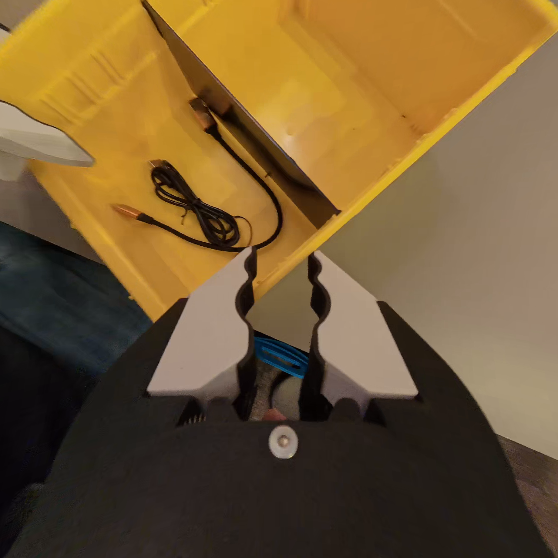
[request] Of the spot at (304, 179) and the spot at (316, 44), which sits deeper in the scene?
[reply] the spot at (316, 44)
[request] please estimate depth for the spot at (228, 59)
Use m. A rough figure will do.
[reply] 0.23 m
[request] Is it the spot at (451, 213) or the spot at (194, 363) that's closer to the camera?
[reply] the spot at (194, 363)
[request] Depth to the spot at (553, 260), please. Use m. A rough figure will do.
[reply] 0.21 m
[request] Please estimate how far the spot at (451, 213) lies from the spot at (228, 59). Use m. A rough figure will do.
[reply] 0.25 m
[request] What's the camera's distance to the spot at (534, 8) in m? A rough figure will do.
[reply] 0.12 m
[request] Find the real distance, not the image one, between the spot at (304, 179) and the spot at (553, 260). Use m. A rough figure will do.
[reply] 0.24 m
